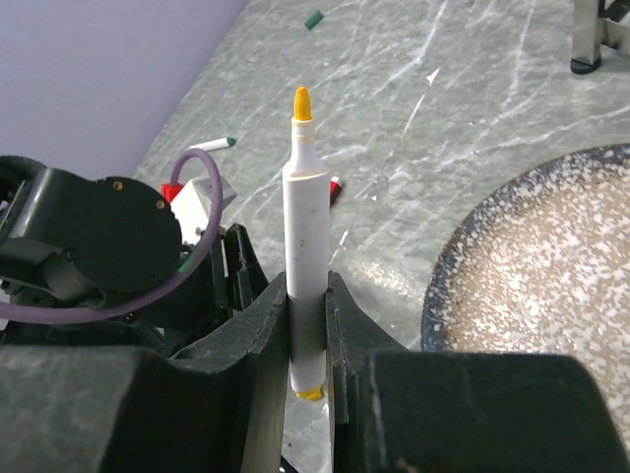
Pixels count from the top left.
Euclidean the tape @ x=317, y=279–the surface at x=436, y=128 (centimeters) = tape not found
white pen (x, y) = x=303, y=227
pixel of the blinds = not in frame
